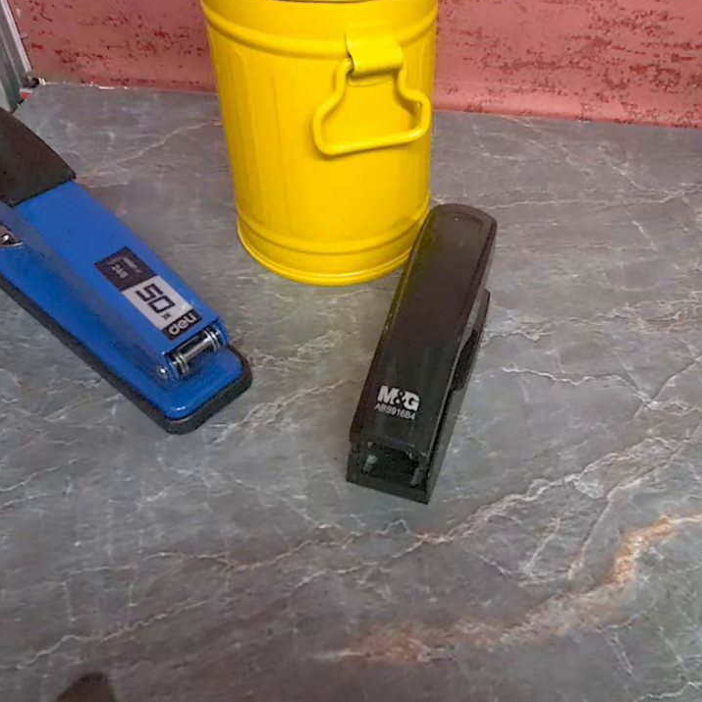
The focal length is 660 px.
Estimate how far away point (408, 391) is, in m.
0.21
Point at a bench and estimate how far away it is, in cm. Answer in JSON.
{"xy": [634, 353], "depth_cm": 27.7}
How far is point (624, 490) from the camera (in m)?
0.23
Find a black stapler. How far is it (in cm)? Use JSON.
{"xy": [419, 353], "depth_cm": 21.5}
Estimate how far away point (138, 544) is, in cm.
20.6
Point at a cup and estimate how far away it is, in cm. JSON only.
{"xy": [288, 149], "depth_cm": 24.9}
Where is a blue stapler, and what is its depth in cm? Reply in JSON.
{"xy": [103, 273], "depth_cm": 22.5}
